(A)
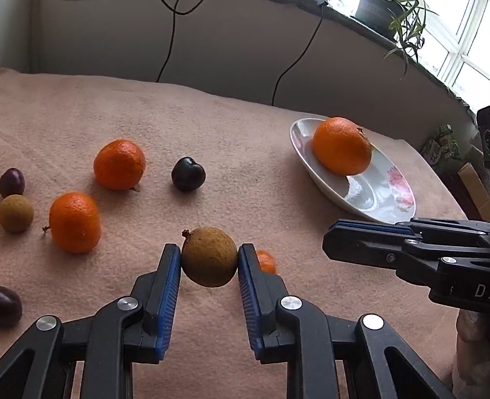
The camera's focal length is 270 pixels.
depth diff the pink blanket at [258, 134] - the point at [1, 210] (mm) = 199
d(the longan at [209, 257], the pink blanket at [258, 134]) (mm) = 231
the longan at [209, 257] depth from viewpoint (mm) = 111
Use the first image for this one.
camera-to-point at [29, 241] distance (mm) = 131
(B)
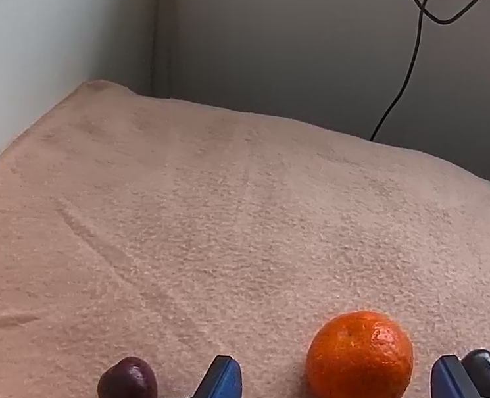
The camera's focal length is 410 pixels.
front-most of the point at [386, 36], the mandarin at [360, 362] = mandarin at [360, 362]
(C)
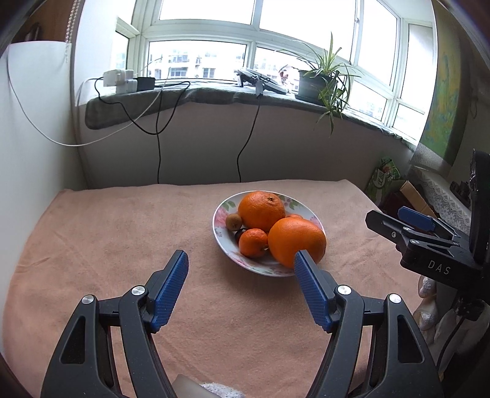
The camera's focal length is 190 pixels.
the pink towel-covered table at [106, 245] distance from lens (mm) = 235
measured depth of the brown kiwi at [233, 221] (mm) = 272
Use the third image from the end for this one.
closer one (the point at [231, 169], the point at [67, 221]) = point at [67, 221]
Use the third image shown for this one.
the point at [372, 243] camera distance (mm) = 308
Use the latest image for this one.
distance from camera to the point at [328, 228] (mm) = 332
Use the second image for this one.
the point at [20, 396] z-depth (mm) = 126
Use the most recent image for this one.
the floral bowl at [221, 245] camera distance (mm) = 238
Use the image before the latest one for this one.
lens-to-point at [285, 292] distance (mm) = 177
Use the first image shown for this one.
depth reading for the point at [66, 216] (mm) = 127
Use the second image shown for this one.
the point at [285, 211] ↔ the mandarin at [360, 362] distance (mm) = 106
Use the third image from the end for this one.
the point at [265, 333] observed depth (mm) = 74
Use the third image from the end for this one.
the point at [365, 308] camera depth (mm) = 191
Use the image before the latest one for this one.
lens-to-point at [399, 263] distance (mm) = 196
